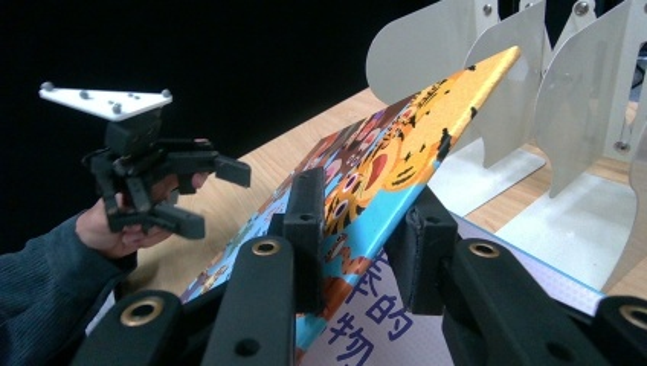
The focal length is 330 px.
Operator: Report the depth value at the point at column 508, row 109. Give it in inches. Digits only.
Robot: 12.1
Operator: i need the depth for the point at column 501, row 252
Give it in inches. Digits only.
Robot: 2.8
Operator: How far does the point at column 510, row 263 lie from the point of view of this shot (inches)? Digits only.
Robot: 2.7
Operator: How far are the point at column 510, row 263 and the point at column 508, row 109 from each other (inches)? Digits only.
Robot: 11.3
Operator: What is the distance between the camera and the point at column 431, row 17 (inches)? Digits only.
Robot: 12.6
